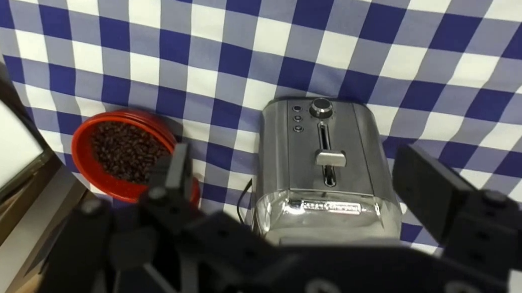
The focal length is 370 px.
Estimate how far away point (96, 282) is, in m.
0.082
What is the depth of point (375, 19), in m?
0.422
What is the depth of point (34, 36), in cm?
50.6
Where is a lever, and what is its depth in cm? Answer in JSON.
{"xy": [331, 159], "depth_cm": 36.5}
